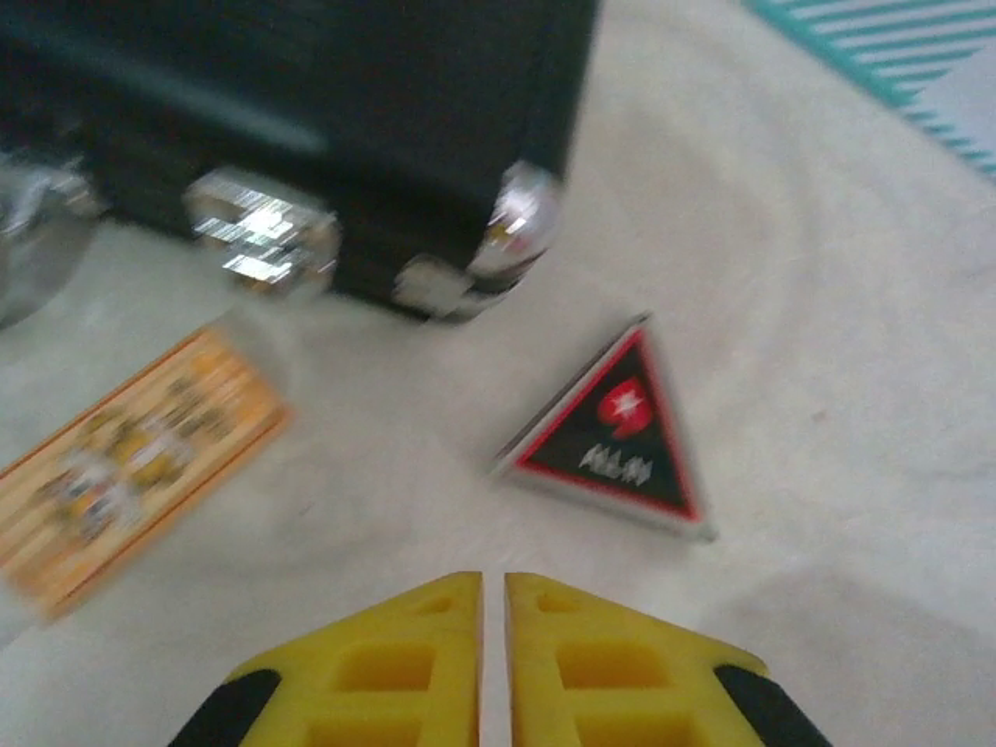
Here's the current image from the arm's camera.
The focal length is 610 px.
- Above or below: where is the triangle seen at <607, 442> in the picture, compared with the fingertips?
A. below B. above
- B.
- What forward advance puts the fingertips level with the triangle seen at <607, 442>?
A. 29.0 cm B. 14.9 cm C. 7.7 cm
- C.
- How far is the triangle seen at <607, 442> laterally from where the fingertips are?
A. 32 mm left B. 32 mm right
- B.
